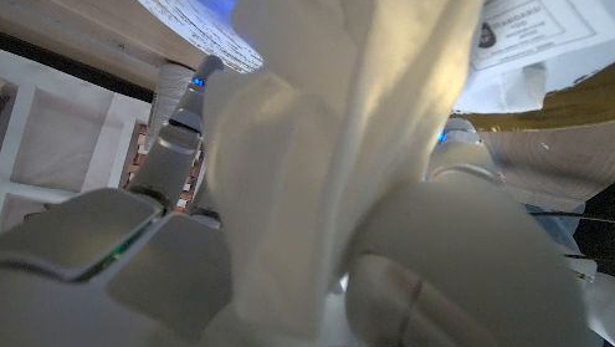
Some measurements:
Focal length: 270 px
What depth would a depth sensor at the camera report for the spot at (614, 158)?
24.5 centimeters.

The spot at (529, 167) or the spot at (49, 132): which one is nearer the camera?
The spot at (529, 167).

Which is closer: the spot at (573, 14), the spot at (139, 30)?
The spot at (573, 14).

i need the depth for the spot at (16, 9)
27.2 centimeters.

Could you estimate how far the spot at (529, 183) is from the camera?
44.7 centimeters.

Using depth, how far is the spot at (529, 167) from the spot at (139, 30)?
45.8 centimeters.

